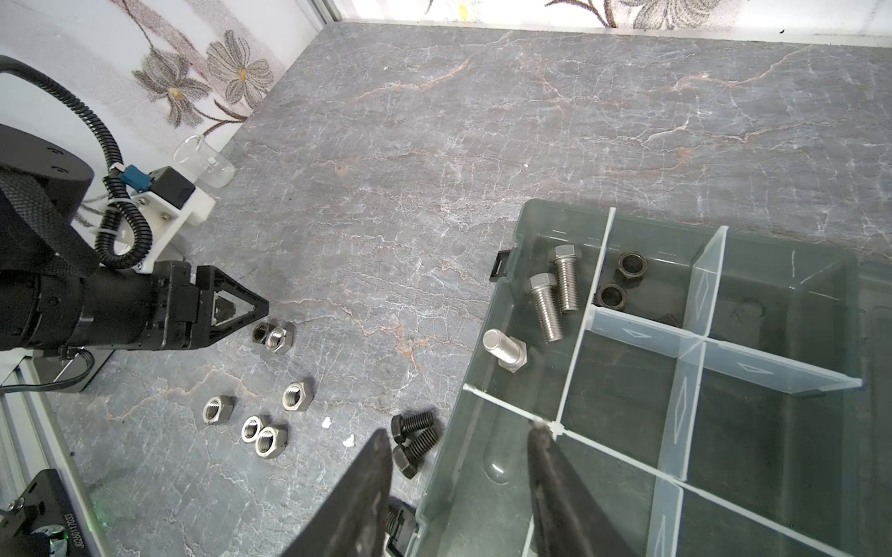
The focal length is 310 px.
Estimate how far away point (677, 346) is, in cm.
20.3
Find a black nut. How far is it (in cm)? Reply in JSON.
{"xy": [630, 271], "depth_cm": 25.4}
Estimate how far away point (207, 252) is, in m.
0.447
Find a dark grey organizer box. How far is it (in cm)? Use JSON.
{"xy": [717, 463], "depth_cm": 19.7}
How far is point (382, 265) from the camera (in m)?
0.340
